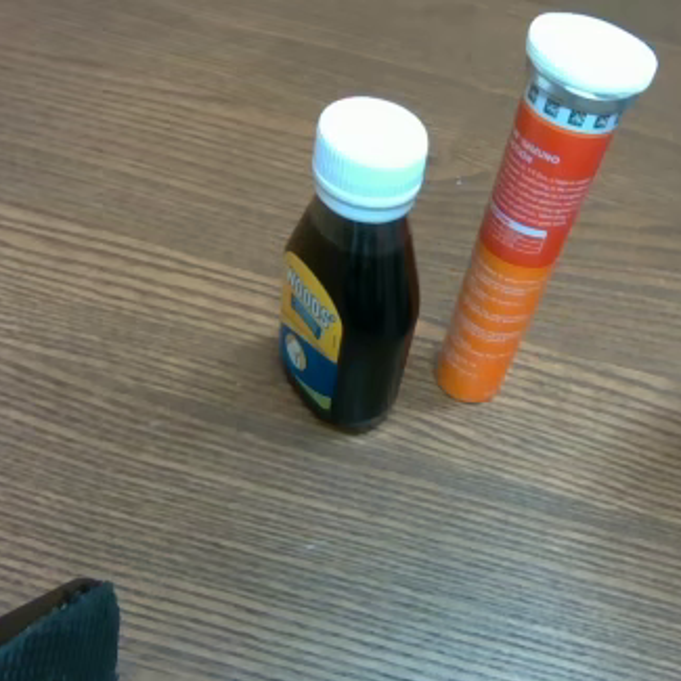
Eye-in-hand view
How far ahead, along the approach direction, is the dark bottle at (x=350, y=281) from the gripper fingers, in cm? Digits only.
12.0

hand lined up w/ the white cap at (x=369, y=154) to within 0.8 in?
No.

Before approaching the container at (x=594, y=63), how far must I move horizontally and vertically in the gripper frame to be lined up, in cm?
right by 3.9, up by 6.8

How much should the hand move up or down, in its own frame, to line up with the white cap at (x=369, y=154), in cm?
up by 4.8

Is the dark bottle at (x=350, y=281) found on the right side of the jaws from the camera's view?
No.

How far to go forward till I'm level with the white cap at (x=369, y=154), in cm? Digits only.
10.9

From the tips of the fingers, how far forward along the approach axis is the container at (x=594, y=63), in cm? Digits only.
11.5

